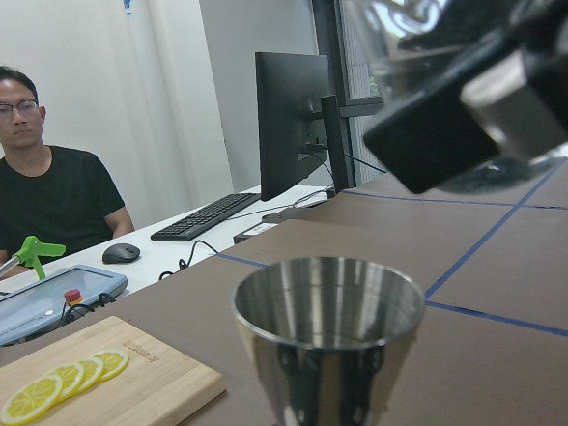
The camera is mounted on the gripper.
farther object (the spot at pixel x=551, y=333 | the spot at pixel x=42, y=227) = The spot at pixel x=42, y=227
depth reading for the spot at pixel x=560, y=70 = 4.9 in
farther item, the spot at pixel x=401, y=399 vs the spot at pixel x=523, y=24 = The spot at pixel x=401, y=399
Euclidean the spot at pixel x=523, y=24–the spot at pixel x=169, y=58 = 101.1 in
